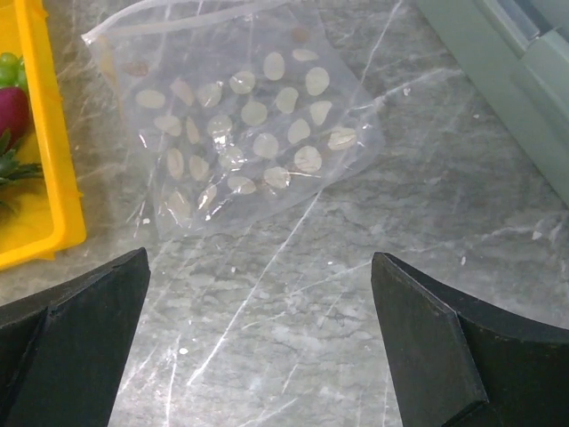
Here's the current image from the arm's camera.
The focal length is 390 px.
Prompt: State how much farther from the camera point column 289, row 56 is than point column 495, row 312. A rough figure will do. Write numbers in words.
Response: Fourteen inches

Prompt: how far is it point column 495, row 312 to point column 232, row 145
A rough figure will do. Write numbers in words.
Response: Fifteen inches

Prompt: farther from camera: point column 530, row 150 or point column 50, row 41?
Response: Point column 50, row 41

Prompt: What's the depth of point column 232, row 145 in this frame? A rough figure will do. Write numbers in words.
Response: Seventeen inches

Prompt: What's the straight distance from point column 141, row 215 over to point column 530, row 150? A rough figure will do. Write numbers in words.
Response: Sixteen inches

